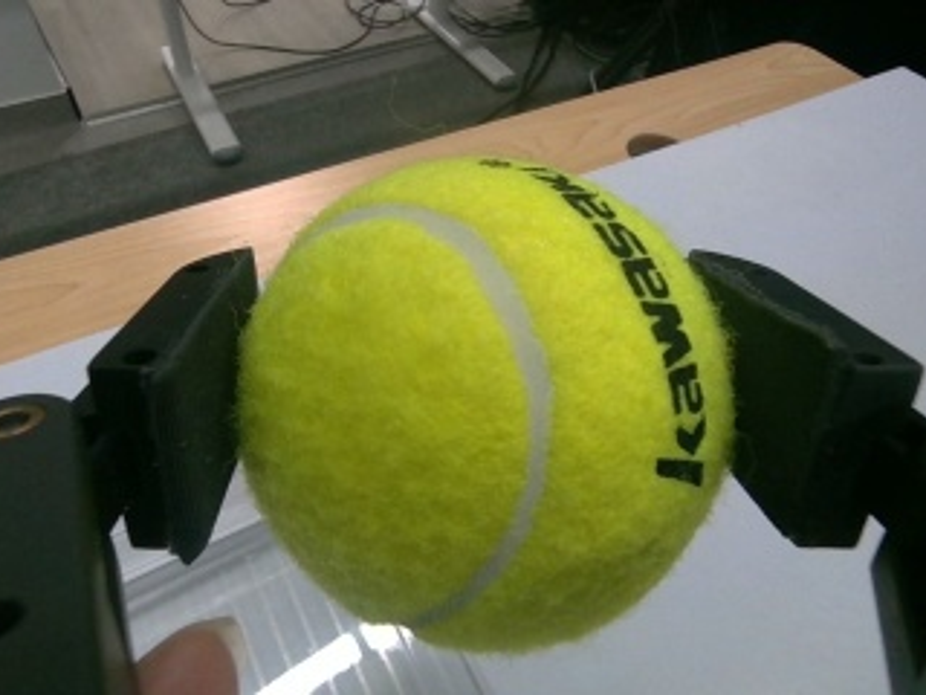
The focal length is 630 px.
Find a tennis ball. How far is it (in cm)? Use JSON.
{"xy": [484, 380], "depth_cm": 7.2}
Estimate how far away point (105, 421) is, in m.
0.076
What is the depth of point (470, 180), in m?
0.085
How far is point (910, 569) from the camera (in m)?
0.069
